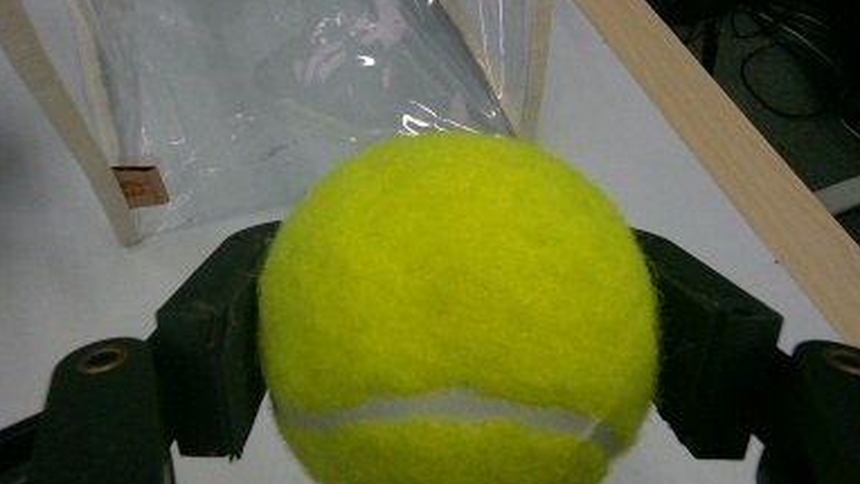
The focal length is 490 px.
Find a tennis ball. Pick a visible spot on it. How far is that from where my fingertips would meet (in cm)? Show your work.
Where the fingertips would meet: pixel (440, 255), depth ≈ 11.2 cm
Tennis ball: pixel (460, 338), depth ≈ 6.0 cm
Ahead = object depth − fingertip depth = 6.0 − 11.2 = -5.2 cm
Right of the fingertips ≈ -0.2 cm
Down from the fingertips ≈ 0.7 cm
Distance = √(ahead² + right² + down²) = √((-5.2)² + (-0.2)² + 0.7²) = 5.3 cm
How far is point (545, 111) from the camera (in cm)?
33.8
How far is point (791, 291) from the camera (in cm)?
29.9
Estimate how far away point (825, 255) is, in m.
0.338
